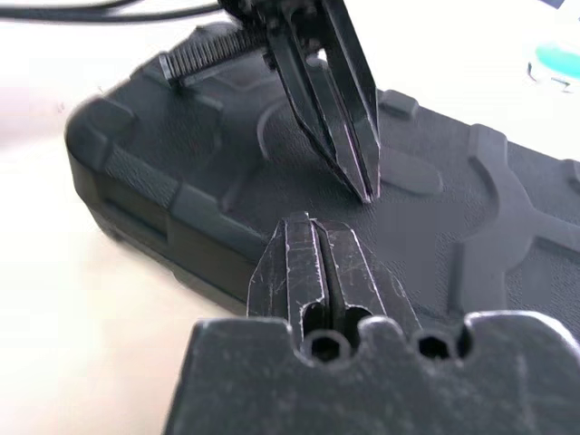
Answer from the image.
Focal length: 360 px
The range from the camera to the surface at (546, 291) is 4.9 inches.
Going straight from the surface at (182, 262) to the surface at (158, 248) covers 0.5 inches.
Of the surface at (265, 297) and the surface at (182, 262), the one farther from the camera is the surface at (182, 262).
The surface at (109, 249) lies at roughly 6.7 inches from the camera.
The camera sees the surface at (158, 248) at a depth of 5.7 inches.
